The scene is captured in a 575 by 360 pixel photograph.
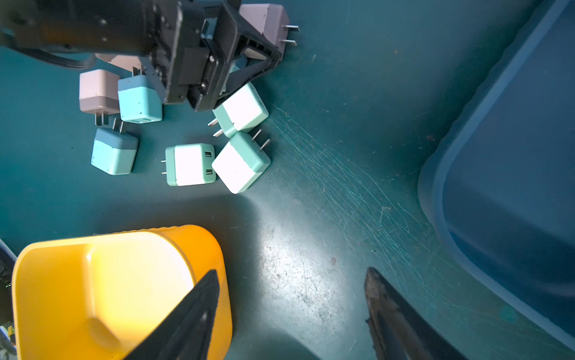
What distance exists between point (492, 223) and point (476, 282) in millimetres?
48

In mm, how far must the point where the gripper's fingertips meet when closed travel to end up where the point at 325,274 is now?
122

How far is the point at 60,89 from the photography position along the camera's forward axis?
300 mm

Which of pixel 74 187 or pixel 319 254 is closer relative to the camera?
pixel 319 254

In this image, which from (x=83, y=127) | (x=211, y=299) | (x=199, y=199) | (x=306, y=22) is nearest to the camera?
(x=211, y=299)

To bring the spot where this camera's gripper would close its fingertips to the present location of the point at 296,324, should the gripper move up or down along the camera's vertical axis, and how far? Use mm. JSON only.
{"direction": "down", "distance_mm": 97}

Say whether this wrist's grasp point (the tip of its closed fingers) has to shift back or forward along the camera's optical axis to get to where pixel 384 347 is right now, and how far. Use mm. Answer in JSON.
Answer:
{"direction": "back", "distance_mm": 17}

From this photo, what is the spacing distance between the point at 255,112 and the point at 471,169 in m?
0.194

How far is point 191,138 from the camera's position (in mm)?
242

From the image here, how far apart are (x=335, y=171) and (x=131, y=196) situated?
0.264m

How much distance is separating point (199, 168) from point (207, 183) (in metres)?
0.032

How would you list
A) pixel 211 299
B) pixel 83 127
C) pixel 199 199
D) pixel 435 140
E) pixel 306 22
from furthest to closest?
1. pixel 83 127
2. pixel 199 199
3. pixel 306 22
4. pixel 435 140
5. pixel 211 299

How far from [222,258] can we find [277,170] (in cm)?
10.6

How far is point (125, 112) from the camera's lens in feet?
0.764

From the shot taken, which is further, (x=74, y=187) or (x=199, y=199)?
(x=74, y=187)

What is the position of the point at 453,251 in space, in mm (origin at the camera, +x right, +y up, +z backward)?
(100, -45, -121)

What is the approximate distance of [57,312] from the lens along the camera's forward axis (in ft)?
0.825

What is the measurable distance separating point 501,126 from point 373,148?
0.098 m

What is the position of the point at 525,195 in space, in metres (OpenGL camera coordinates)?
(0.190, -0.018, -0.160)

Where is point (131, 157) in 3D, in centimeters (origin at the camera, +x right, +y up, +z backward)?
(-19.6, 1.6, -25.3)

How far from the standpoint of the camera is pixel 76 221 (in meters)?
0.292

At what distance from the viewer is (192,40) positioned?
0.369 feet

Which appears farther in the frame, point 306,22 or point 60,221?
point 60,221

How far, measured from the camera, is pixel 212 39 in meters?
0.128

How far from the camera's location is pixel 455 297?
174 mm

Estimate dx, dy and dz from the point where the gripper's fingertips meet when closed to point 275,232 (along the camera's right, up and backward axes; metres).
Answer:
(-0.012, -0.009, -0.120)

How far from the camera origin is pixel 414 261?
182 millimetres
